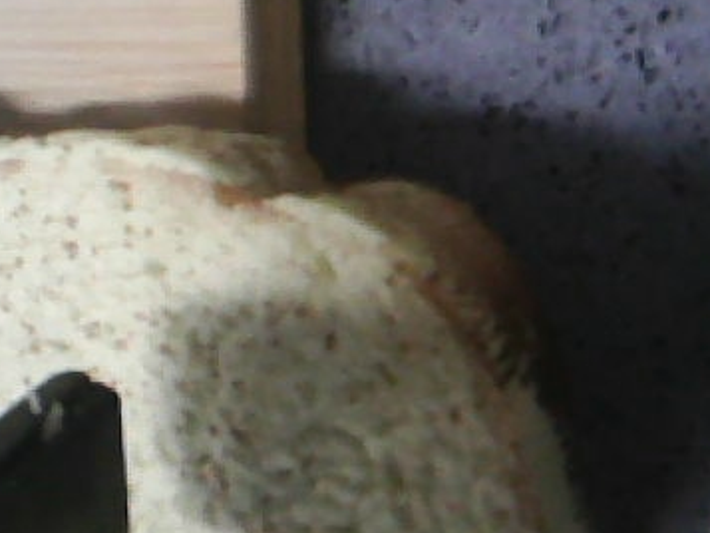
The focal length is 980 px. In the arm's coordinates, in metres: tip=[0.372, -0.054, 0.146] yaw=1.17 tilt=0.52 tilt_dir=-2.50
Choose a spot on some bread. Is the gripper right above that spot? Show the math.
Bread: pixel (349, 490)
Spot straight below the gripper: (434, 435)
Offset right in the image ≈ -0.013 m
Offset up in the image ≈ -0.009 m
Image right, in the arm's axes = (cos(yaw), sin(yaw)) = (cos(1.17), sin(1.17)) = (0.390, 0.921)
Image up, in the arm's axes = (-sin(yaw), cos(yaw)) = (-0.921, 0.390)
Move = offset right × image right + offset up × image up = -0.013 × (0.390, 0.921) + (-0.009) × (-0.921, 0.390) = (0.003, -0.015) m
New position = tip + move = (0.372, -0.054) + (0.003, -0.015) = (0.375, -0.069) m
Length of the move = √(0.003² + (-0.015)²) = 0.015 m
Lined up (within 0.02 m)? 0.015 < 0.02, so yes
